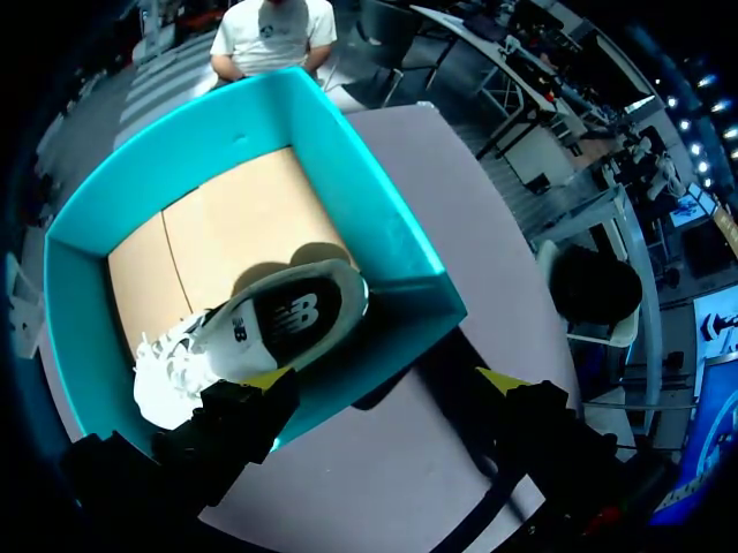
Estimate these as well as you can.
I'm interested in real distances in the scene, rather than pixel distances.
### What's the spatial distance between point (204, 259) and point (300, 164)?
179 mm.

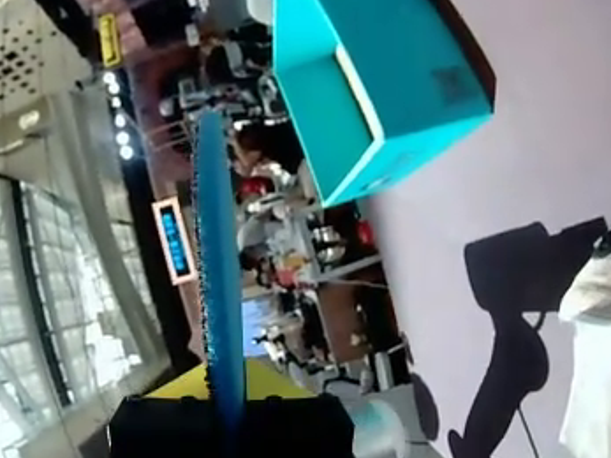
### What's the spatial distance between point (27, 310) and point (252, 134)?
4665 mm.

